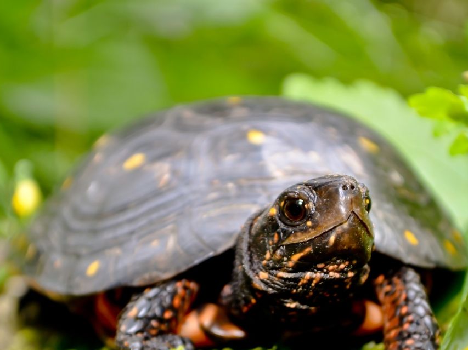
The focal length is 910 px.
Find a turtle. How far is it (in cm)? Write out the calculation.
Pixel: (247, 234)
Opposite edges: (33, 221), (464, 251)
Size in the image = sqrt((464 - 33)^2 + (251 - 221)^2) = 432 px
True size: about 8.1 cm
Depth = focal length * true size / size in the image = 910 * 8.1 / 432 = 17.1 cm
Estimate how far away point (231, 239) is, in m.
0.17
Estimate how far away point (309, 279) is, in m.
0.15
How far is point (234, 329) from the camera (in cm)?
16.6
